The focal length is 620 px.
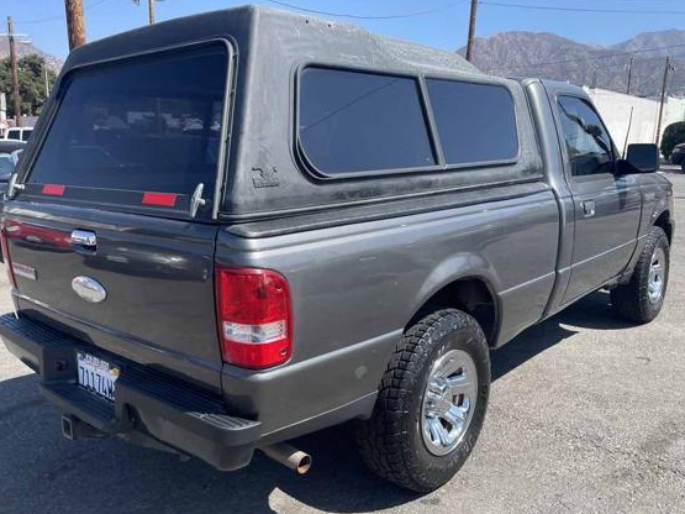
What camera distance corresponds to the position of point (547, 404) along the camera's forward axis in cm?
402

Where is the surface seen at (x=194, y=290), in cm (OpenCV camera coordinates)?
(-54, 12, 223)

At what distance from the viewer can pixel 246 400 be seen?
2194 millimetres

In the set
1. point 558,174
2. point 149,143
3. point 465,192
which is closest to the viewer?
point 149,143

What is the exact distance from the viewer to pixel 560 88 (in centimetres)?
436

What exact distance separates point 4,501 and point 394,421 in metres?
1.94

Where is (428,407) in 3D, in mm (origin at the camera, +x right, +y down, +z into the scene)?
(411, 714, 2955)

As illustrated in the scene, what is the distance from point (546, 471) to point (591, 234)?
1.75 m

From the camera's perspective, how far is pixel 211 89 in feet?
8.32

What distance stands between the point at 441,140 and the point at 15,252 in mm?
2274

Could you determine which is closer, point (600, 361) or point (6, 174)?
point (600, 361)

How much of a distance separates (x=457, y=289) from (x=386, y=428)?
2.91 feet

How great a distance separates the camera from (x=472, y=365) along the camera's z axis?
125 inches

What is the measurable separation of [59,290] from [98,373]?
0.46 m

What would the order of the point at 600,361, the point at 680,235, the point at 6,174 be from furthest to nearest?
the point at 680,235 > the point at 6,174 > the point at 600,361

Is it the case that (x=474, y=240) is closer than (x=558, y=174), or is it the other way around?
(x=474, y=240)

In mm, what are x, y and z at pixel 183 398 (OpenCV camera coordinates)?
(-606, 538, 2341)

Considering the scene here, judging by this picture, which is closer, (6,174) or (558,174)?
(558,174)

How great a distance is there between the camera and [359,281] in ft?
7.97

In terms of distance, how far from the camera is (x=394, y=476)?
9.27 feet

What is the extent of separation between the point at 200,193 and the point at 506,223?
1746 mm

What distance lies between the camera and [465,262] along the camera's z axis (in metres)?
3.00

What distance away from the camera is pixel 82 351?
2826 mm
